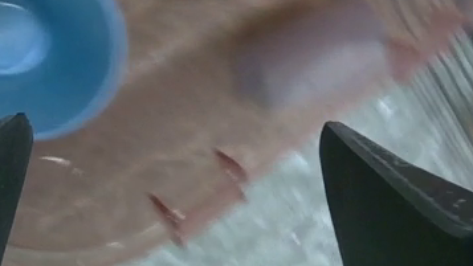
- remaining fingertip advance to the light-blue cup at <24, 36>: 117 mm
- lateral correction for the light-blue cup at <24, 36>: left
